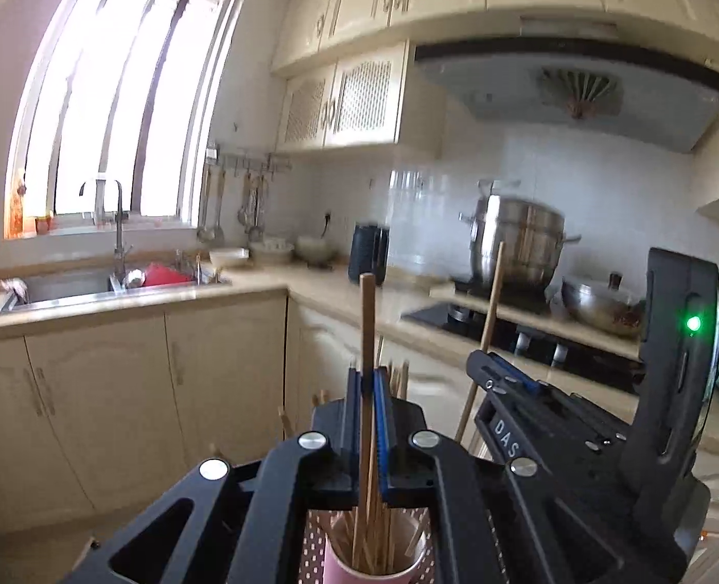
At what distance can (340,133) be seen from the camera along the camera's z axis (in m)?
1.218

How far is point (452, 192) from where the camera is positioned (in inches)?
50.23

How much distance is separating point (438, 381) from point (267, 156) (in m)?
1.360

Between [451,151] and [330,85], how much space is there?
0.633m

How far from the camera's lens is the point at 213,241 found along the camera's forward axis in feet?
4.503

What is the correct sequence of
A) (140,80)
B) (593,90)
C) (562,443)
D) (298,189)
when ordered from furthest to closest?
(298,189), (140,80), (593,90), (562,443)

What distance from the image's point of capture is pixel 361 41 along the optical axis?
3.227 feet

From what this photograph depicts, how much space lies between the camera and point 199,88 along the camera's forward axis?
116.7 centimetres

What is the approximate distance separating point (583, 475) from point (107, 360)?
94.7cm

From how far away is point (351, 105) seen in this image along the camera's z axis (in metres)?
1.163

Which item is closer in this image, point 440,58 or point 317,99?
point 440,58

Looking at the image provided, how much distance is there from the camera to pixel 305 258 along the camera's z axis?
61.78 inches

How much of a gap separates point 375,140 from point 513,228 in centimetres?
63.1

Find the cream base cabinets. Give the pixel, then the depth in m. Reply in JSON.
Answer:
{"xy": [103, 407], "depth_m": 0.632}

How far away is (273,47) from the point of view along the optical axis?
1.284 meters

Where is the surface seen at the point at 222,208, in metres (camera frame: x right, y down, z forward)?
(-0.661, -0.403, 1.388)

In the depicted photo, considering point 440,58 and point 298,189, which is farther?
point 298,189

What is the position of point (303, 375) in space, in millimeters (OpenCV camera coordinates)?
(-202, 300, 1097)
